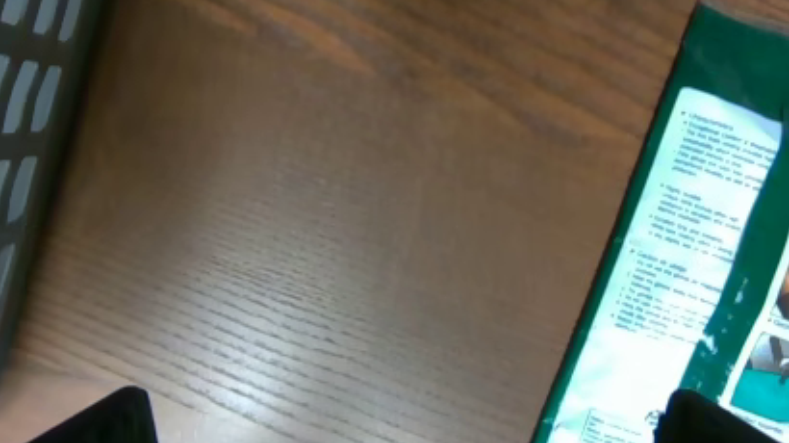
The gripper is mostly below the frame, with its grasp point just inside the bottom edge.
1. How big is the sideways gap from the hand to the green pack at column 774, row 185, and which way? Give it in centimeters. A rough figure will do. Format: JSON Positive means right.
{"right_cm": 17}
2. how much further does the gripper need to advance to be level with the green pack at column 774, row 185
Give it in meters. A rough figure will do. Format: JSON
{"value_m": 0.19}
